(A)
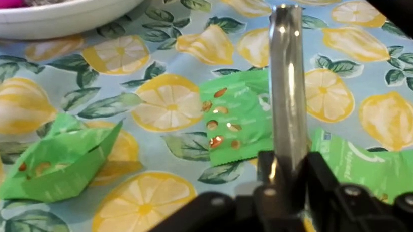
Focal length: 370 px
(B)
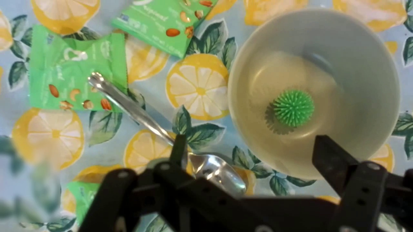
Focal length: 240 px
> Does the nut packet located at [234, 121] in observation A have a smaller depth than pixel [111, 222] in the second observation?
no
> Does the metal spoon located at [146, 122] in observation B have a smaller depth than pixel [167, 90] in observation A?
yes
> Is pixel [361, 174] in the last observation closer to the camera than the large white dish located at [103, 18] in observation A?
yes
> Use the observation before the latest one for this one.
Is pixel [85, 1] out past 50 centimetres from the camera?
no
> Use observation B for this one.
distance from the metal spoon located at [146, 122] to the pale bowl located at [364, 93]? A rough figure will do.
22 centimetres
